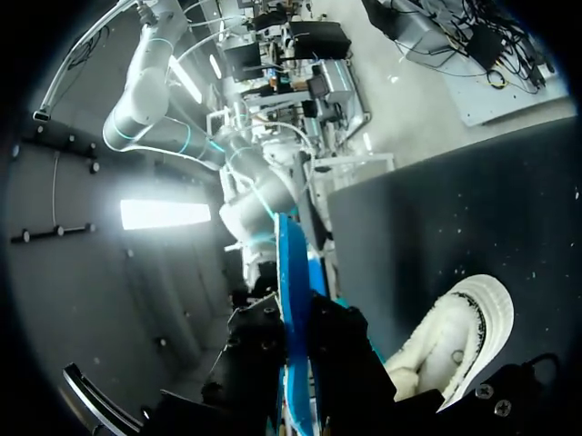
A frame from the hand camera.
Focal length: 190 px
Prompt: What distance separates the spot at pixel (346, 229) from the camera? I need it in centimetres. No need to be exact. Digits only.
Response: 52

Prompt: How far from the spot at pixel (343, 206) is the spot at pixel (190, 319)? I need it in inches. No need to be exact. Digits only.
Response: 166

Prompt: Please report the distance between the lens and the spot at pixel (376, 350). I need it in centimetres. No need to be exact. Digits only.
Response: 39

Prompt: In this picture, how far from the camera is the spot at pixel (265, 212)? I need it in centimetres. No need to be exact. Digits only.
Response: 39

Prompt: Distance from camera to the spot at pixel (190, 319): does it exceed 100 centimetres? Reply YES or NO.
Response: YES

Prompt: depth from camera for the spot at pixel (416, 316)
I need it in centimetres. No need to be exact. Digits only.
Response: 21

